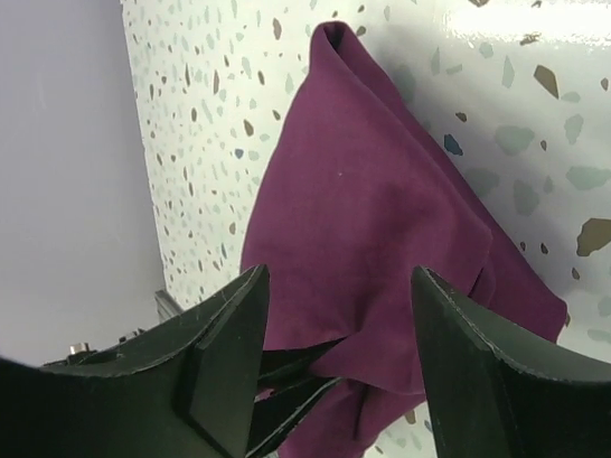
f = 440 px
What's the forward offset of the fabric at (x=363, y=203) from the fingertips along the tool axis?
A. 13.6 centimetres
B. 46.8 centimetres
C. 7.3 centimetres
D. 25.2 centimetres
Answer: C
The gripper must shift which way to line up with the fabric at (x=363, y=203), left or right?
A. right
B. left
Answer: A
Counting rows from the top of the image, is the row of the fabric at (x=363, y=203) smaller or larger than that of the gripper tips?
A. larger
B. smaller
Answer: B
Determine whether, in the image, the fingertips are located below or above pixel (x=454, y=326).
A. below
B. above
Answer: B
